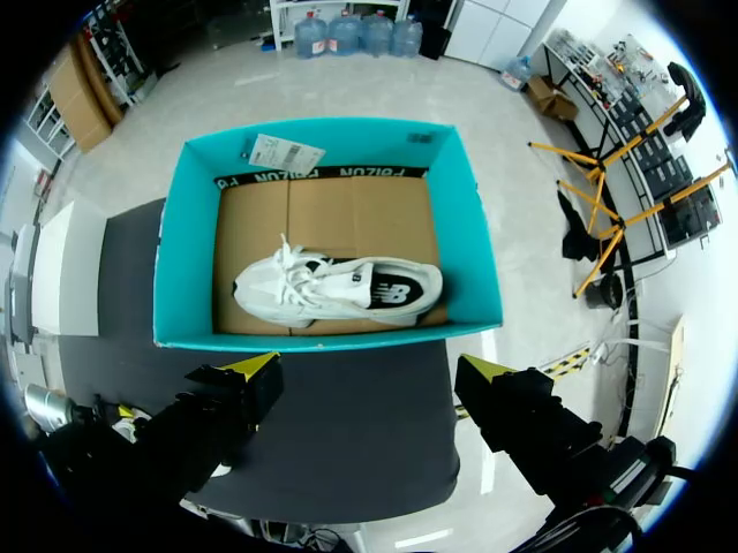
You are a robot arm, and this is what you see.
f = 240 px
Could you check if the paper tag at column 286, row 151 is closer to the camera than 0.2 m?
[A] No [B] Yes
A

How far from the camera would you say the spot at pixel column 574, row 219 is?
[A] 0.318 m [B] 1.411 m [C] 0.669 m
B

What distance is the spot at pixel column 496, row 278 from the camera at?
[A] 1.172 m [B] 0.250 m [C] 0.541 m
B

